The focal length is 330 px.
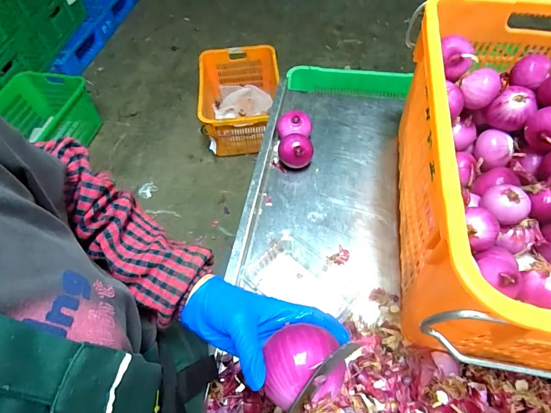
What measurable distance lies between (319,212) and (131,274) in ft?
1.38

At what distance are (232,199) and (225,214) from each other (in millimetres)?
76

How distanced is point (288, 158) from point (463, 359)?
1.508ft

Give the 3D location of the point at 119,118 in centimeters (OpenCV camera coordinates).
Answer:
(-77.7, -43.9, 164.8)

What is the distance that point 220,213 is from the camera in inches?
56.01

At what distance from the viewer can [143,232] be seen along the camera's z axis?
37.0cm

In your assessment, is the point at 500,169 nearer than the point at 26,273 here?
No

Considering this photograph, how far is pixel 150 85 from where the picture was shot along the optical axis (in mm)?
1753

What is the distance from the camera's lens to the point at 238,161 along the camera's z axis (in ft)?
5.04

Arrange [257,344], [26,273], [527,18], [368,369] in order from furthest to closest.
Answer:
[527,18], [368,369], [257,344], [26,273]

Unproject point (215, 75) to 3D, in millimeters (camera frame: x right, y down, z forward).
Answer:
(-286, -623, 1573)

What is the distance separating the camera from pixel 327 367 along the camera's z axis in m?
0.26

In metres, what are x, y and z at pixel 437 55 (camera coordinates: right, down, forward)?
(0.253, -0.236, 0.516)

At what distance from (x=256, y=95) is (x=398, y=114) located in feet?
3.31

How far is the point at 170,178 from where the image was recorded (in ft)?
5.06

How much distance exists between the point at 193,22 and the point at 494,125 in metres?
1.62

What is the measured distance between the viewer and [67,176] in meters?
0.35

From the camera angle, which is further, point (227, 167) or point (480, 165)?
point (227, 167)

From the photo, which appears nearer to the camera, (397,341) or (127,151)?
(397,341)

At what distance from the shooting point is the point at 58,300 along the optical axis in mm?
196

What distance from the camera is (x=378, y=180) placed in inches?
28.17

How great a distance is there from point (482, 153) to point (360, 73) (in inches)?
24.91

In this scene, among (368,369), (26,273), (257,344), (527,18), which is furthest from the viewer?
(527,18)
